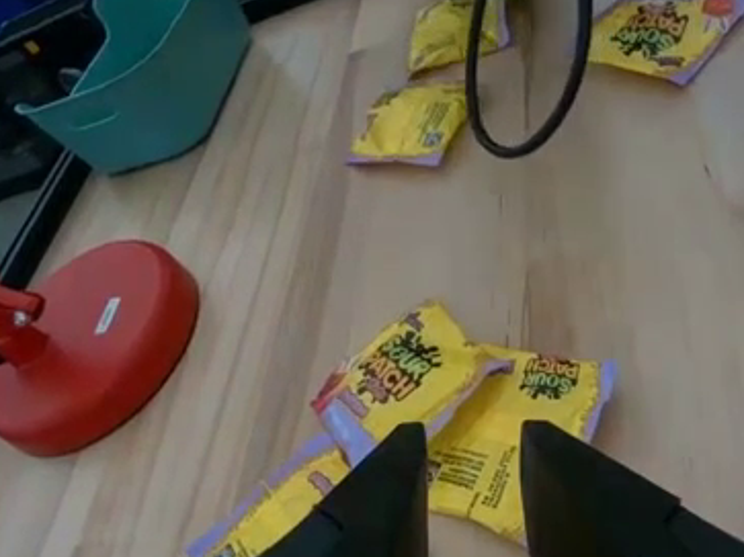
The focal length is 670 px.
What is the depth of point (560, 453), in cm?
9.1
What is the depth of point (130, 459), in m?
0.352
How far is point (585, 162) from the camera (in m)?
0.348
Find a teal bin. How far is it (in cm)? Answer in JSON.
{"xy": [134, 117], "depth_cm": 49.5}
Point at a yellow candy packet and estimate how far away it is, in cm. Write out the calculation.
Position in the image: (656, 35)
Edges: (595, 22), (721, 40)
Span in pixels = √((721 − 595)² + (40 − 22)²) = 127 px
Actual span ≈ 7.3 cm
Depth = focal length × actual span / span in pixels = 670 × 7.3 / 127 = 38.5 cm
